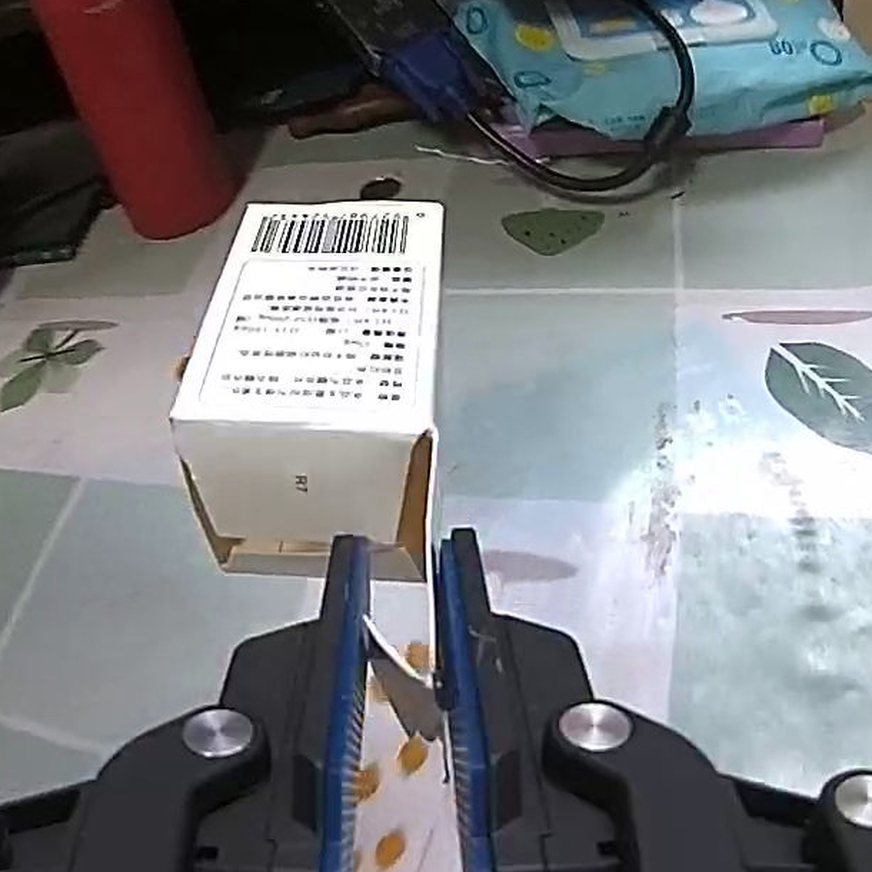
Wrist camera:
Width-wise, the small white cardboard box near column 308, row 403 comes in at 1.5 inches.
